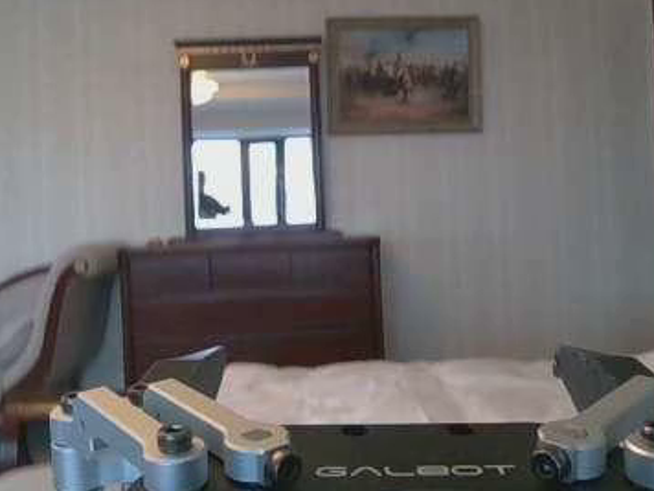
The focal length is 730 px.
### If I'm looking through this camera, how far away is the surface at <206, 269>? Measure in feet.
10.6 ft, roughly.

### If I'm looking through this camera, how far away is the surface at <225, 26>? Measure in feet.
11.9 ft, roughly.

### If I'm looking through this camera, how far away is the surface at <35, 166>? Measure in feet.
11.9 ft, roughly.

